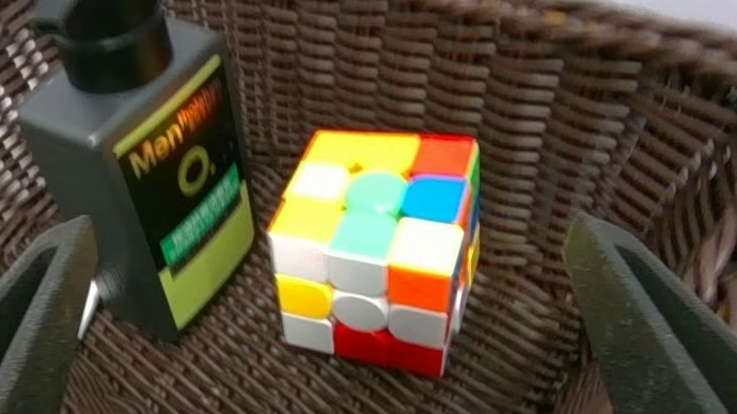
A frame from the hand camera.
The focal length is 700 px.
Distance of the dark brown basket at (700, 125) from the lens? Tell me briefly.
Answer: The camera is separated from the dark brown basket at (700, 125) by 20 cm.
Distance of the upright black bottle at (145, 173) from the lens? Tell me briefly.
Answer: The camera is separated from the upright black bottle at (145, 173) by 20 cm.
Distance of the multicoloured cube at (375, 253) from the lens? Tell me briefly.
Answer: The camera is separated from the multicoloured cube at (375, 253) by 22 cm.
